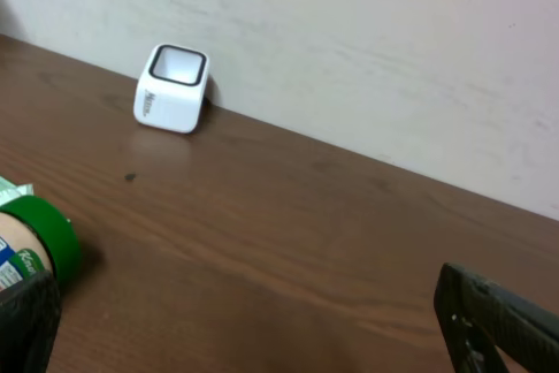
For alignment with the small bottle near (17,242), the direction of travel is left.
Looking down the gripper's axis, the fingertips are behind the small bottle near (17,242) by 10.9 cm.
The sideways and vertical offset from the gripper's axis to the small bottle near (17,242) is 13.3 cm left and 6.3 cm down.
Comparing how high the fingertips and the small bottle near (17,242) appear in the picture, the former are lower.
